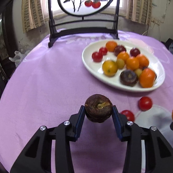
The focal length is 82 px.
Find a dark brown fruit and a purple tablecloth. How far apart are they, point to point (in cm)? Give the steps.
Dark brown fruit: at (98, 109), depth: about 10.9 cm
Purple tablecloth: at (46, 82), depth: about 18.2 cm
Offset in the image plane: about 14.2 cm
Depth offset = 18.2 - 10.9 = 7.3 cm
Distance = sqrt(offset in the image plane^2 + depth offset^2) = sqrt(14.2^2 + 7.3^2) = 16.0 cm
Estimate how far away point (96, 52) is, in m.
0.22
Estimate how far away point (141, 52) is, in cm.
27.1
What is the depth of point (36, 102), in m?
0.15
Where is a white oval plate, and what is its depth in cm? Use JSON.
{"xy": [161, 80], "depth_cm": 16.5}
